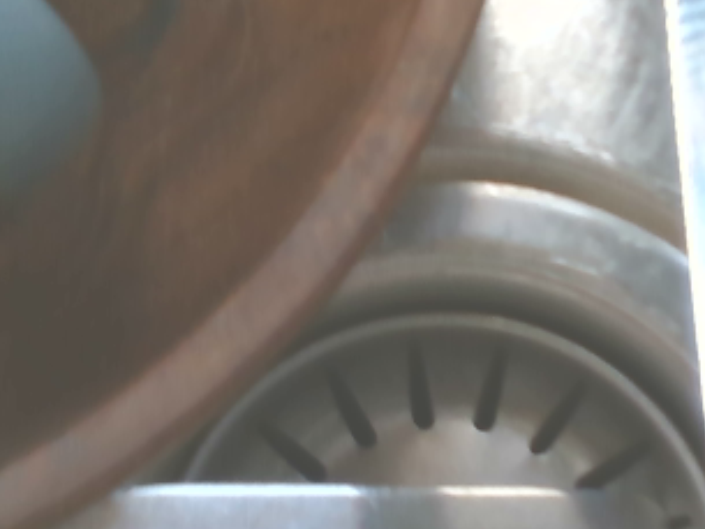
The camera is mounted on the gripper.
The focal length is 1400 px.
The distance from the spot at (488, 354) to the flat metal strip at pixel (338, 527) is 3cm.
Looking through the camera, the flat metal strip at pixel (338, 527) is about 17cm away.
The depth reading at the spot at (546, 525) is 17cm.
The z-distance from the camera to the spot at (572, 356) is 18cm.
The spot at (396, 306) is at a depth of 19cm.
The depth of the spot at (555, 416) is 18cm.
